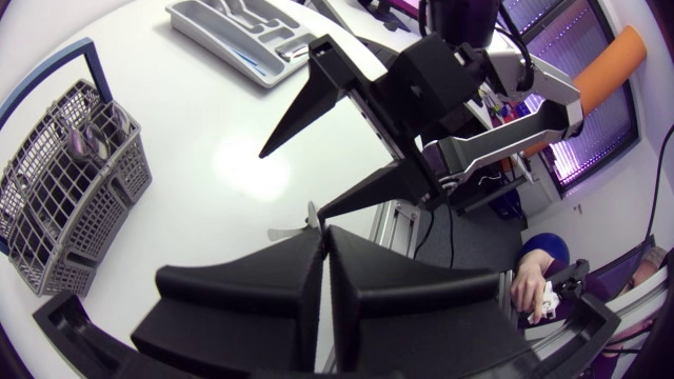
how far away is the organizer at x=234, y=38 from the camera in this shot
46.1 cm.
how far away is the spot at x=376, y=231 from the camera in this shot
40.3 cm.
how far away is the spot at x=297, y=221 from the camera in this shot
36.0 cm.
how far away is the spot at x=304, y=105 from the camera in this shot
16.7 cm.
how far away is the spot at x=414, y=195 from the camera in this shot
16.5 cm.
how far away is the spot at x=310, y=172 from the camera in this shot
41.4 cm.
